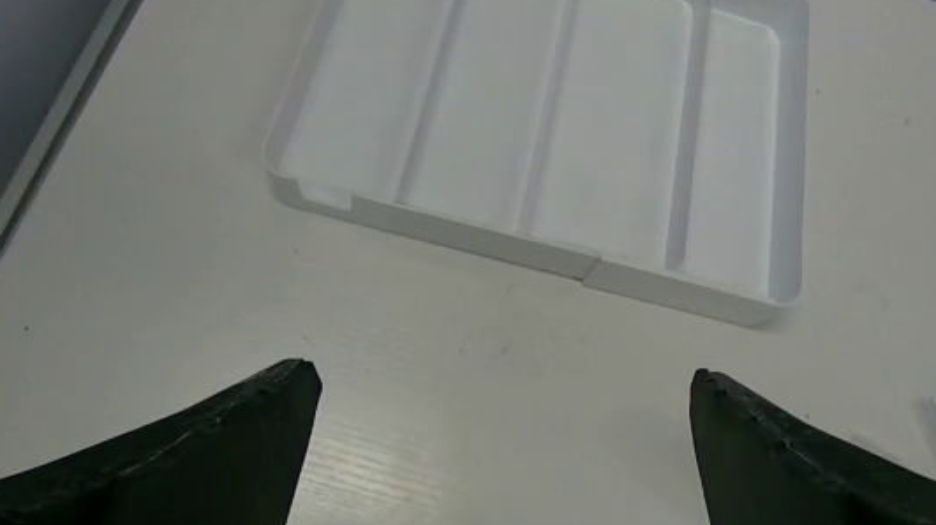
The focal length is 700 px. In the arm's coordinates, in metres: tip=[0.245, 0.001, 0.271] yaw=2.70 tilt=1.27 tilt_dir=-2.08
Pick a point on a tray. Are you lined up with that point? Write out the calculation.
Tray: pixel (524, 87)
Where the gripper would land if lowered vertically: (412, 501)
Gap right in the picture ≈ 0.056 m
Gap up in the picture ≈ 0.283 m
Picture right, in the arm's axes = (cos(yaw), sin(yaw)) = (cos(2.70), sin(2.70)) = (-0.904, 0.427)
Picture up, in the arm's axes = (-sin(yaw), cos(yaw)) = (-0.427, -0.904)
Move = gap right × picture right + gap up × picture up = 0.056 × (-0.904, 0.427) + 0.283 × (-0.427, -0.904) = (-0.171, -0.232) m
New position = tip + move = (0.245, 0.001) + (-0.171, -0.232) = (0.074, -0.231) m
Distance to move = √((-0.171)² + (-0.232)²) = 0.288 m
Lined up (within 0.02 m)? 0.288 ≥ 0.02, so no
